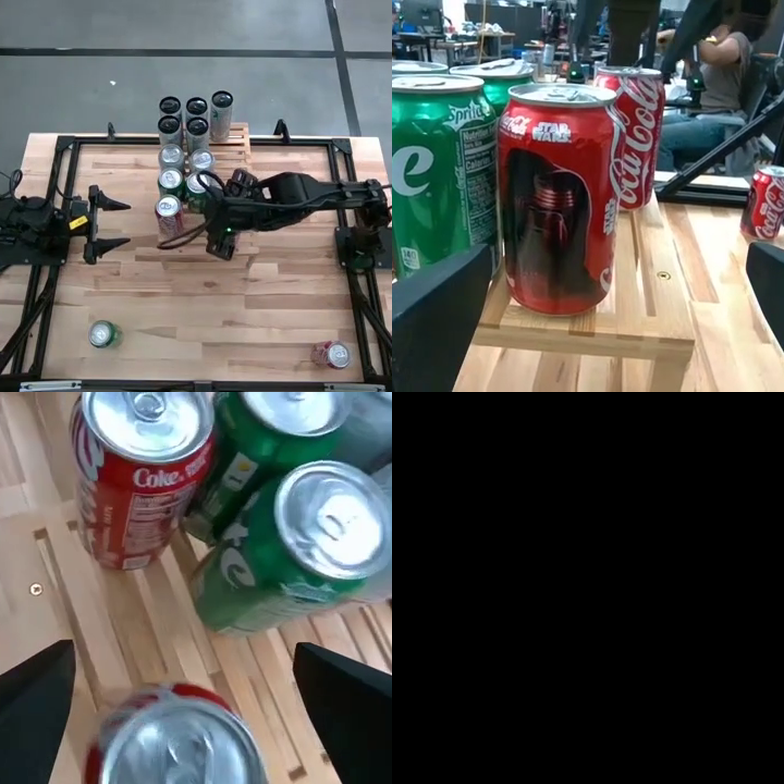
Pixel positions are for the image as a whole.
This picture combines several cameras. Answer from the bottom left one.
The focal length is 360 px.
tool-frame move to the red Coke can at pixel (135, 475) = 2 cm to the left; 5 cm up; 6 cm forward
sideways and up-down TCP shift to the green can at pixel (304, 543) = 5 cm to the right; 2 cm up
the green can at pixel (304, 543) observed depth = 14 cm
